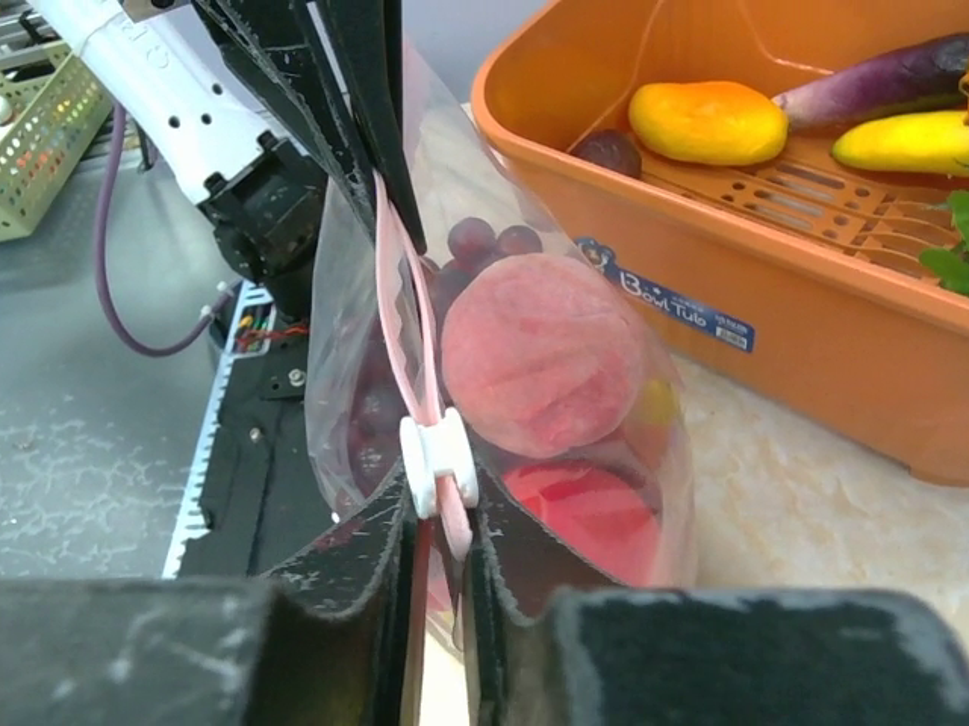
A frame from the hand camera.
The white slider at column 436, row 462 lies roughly 3 cm from the fingertips.
